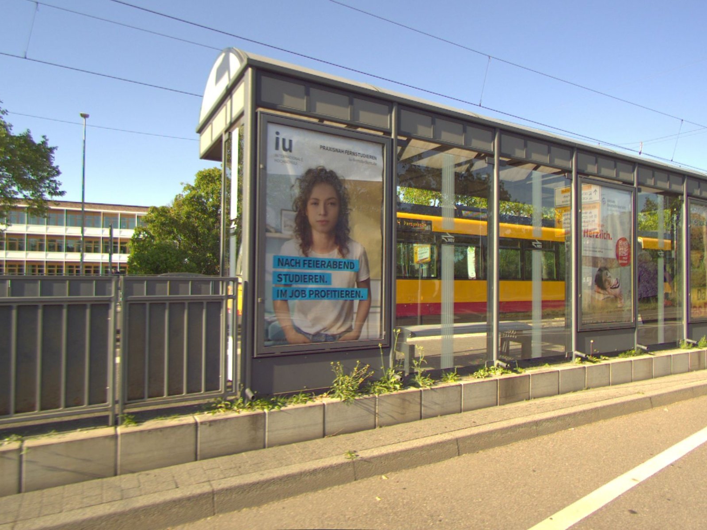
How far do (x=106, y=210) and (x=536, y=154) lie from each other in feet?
269

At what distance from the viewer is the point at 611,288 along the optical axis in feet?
19.6

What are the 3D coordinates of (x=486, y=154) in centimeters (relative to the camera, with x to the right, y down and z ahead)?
(145, -117, 489)

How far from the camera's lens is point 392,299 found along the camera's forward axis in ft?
13.1

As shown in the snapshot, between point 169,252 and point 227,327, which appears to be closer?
point 227,327

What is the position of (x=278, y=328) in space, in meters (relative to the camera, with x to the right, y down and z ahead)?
(-0.60, 0.49, 3.44)

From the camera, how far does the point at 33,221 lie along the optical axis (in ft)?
225

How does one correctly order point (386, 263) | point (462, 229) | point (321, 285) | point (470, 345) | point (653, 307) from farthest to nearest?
point (462, 229) → point (653, 307) → point (470, 345) → point (386, 263) → point (321, 285)

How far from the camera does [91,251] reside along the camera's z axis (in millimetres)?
71112

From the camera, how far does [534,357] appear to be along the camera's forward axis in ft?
17.8

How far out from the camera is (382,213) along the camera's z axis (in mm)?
4000

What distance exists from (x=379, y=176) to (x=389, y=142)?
316mm

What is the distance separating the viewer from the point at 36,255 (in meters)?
67.6

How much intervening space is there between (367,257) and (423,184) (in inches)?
119

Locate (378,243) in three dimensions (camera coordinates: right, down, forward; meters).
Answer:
(0.22, -0.19, 4.02)

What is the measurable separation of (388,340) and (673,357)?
4.81 m

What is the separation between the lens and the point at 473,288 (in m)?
13.3

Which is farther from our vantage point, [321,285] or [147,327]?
[321,285]

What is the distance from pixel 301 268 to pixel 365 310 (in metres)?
0.71

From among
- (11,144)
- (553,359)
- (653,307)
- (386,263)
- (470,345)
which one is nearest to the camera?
(386,263)

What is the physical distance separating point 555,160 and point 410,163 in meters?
1.91

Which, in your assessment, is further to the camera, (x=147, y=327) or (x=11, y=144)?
(x=11, y=144)

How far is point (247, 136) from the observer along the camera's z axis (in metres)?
3.31
